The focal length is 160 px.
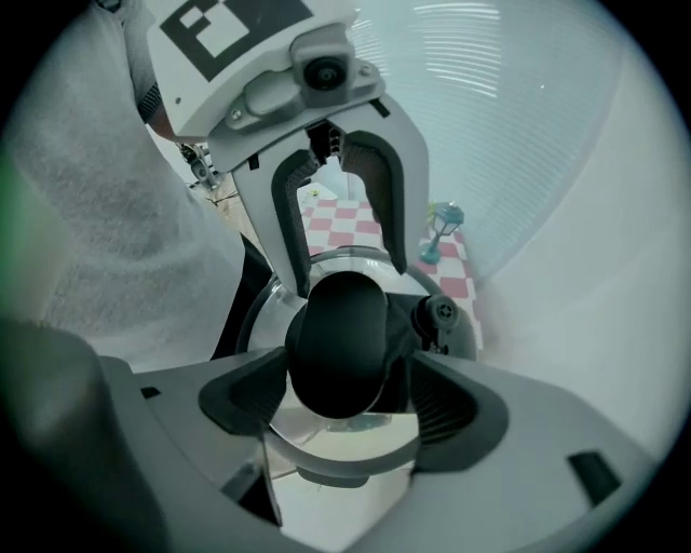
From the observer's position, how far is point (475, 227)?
1.774ft

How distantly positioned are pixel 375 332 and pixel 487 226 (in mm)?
675

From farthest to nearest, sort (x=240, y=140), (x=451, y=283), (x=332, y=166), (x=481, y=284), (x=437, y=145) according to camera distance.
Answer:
1. (x=332, y=166)
2. (x=481, y=284)
3. (x=437, y=145)
4. (x=451, y=283)
5. (x=240, y=140)

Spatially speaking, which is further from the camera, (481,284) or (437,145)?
(481,284)

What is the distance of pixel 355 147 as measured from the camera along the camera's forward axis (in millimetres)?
80

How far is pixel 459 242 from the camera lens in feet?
1.595

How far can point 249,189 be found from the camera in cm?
7.8

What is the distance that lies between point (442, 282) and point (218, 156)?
48.7 cm

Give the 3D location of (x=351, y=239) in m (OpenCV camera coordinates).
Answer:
(0.011, -0.109, 0.516)

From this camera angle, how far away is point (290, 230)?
9.3cm

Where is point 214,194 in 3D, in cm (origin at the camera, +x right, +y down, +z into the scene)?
(-261.7, -153.3, 248.5)

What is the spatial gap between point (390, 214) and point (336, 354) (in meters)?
0.093

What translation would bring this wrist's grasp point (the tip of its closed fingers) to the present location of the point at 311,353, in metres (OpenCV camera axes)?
(-0.016, -0.002, -0.010)

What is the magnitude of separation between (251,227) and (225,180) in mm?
2308

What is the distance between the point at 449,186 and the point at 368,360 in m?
0.726

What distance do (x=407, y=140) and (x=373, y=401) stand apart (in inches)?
5.72

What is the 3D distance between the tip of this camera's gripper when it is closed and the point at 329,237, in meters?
0.457

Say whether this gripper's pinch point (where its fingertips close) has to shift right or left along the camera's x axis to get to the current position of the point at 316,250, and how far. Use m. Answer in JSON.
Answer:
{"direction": "left", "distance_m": 0.090}

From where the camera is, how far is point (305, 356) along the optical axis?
9.6cm

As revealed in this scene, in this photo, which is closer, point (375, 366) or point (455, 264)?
point (375, 366)

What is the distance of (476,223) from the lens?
0.527 meters

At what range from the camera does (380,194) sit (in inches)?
3.98

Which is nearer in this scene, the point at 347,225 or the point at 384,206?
the point at 384,206

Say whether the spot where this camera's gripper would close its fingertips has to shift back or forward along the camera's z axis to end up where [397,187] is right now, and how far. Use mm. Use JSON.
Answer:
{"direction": "back", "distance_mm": 23}

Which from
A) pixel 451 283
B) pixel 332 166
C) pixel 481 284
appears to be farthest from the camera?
pixel 332 166

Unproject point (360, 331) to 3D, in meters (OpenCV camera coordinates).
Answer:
(0.008, 0.038, 0.103)

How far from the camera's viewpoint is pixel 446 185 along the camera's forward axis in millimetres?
559
